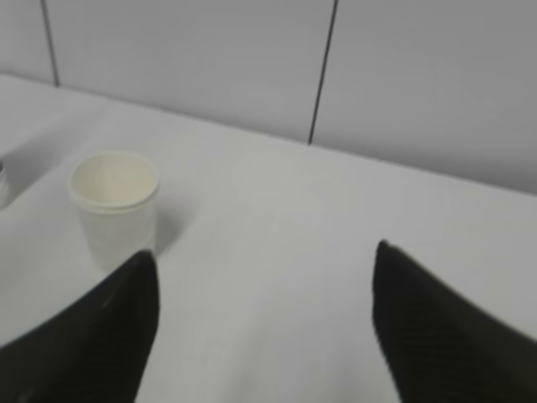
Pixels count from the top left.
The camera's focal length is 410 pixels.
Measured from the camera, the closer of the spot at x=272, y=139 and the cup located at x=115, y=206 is the cup located at x=115, y=206.
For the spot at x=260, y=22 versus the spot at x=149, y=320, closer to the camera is the spot at x=149, y=320.
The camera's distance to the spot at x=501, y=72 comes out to 50 cm.
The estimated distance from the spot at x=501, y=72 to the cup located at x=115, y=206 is 46 cm.
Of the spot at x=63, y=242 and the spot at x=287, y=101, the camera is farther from the spot at x=287, y=101.
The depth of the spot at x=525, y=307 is 38 cm.
